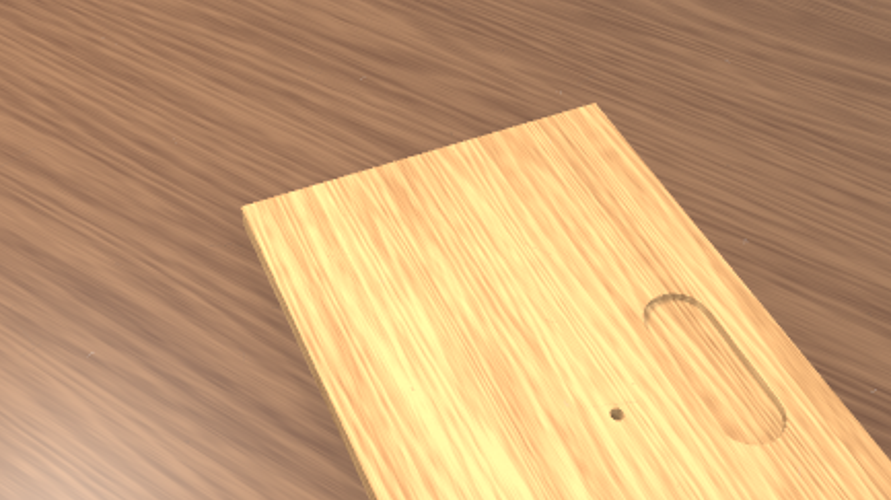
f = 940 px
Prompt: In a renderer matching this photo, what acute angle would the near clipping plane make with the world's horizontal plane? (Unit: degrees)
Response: ~41 degrees

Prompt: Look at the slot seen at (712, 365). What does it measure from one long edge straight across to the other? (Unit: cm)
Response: ~2.4 centimeters

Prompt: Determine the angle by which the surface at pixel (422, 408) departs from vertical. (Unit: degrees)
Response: ~90 degrees

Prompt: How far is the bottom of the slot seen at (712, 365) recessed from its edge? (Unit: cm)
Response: ~0.3 centimeters

